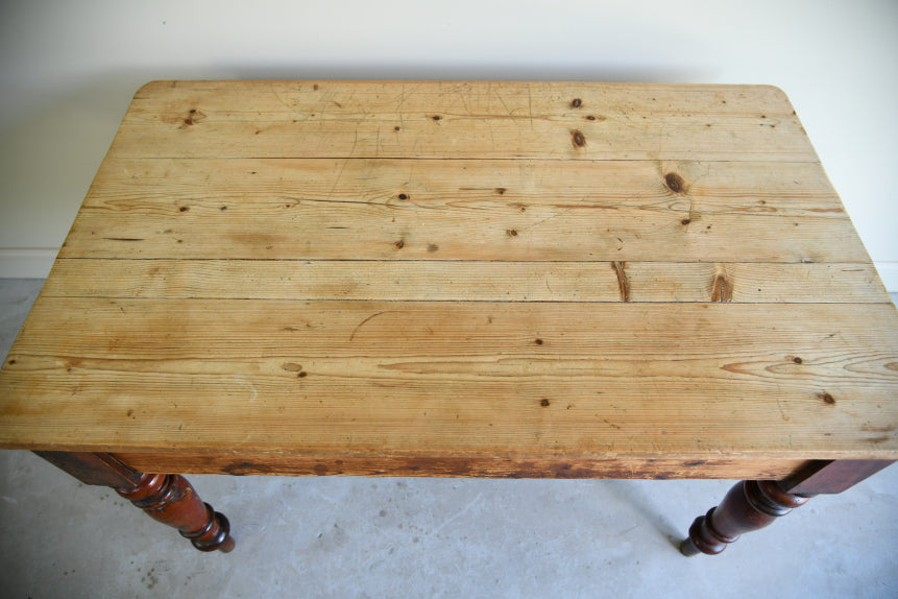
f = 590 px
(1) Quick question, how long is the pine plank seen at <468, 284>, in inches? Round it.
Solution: 45 in
